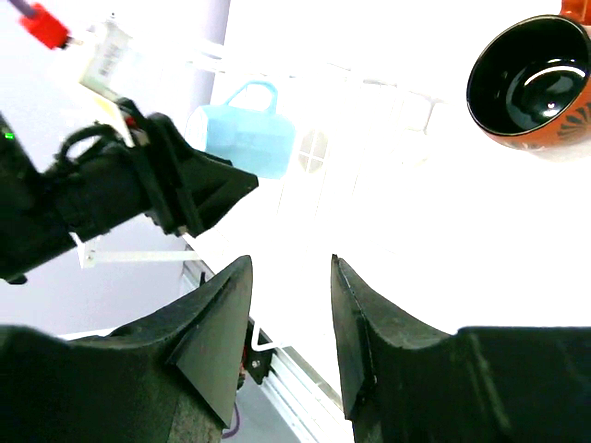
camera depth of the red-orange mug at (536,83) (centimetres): 25
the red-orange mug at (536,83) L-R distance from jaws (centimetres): 17 right
